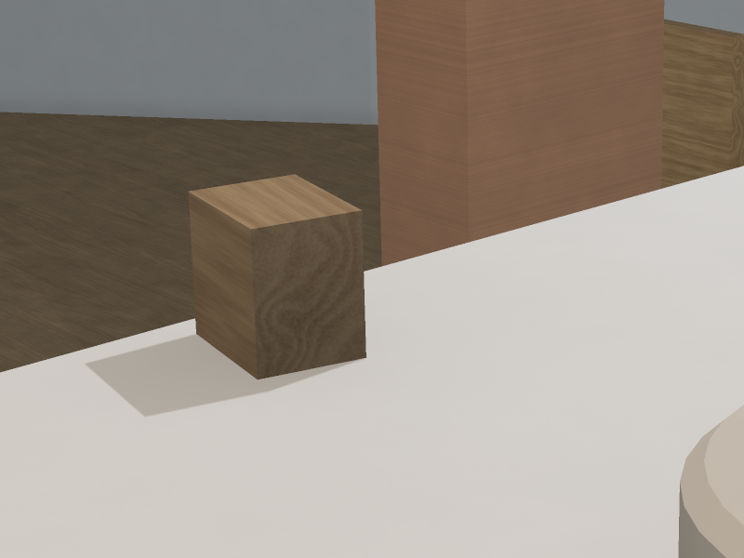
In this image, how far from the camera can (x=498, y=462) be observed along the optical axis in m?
0.462

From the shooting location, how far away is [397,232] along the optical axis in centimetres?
173.3

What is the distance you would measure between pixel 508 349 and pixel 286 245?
6.2 cm

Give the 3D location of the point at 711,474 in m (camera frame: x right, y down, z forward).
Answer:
(0.057, 0.033, 0.366)

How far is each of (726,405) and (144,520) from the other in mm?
137

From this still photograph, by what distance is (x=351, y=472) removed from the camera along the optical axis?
45.9cm

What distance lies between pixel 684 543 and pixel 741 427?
3.0 centimetres

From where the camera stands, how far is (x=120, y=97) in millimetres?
4071

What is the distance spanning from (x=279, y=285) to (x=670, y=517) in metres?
0.120

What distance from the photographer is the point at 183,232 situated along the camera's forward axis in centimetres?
336.1

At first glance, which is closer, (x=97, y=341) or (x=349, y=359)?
(x=349, y=359)

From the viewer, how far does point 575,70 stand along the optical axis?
1.696 m

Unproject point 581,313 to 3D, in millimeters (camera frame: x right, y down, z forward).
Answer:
(53, 9, 551)

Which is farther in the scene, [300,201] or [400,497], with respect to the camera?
[300,201]

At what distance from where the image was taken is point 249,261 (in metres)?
0.505

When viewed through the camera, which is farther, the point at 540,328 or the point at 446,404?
the point at 540,328

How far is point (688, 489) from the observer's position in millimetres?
368
